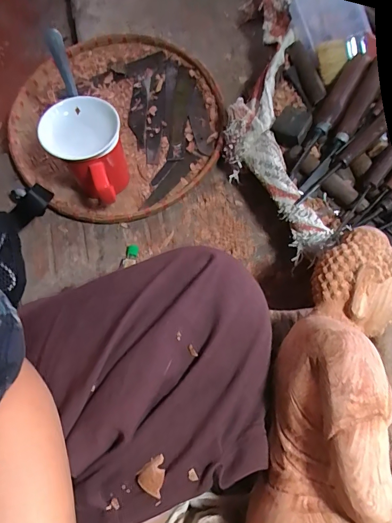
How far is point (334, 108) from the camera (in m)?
0.412
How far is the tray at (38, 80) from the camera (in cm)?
53.2
